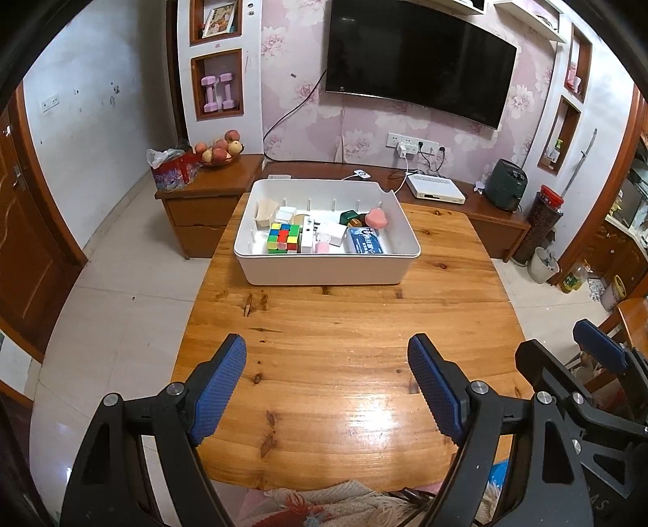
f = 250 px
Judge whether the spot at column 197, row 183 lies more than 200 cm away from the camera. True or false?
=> False
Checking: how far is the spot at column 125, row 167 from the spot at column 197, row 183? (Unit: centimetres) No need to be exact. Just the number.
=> 145
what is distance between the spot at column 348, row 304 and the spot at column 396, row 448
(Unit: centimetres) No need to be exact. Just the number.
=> 25
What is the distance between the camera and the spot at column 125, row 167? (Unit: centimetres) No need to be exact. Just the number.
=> 158
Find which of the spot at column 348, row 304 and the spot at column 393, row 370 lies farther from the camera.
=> spot at column 348, row 304
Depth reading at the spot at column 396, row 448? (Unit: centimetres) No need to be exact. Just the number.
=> 27
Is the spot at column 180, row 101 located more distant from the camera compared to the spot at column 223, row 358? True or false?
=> True
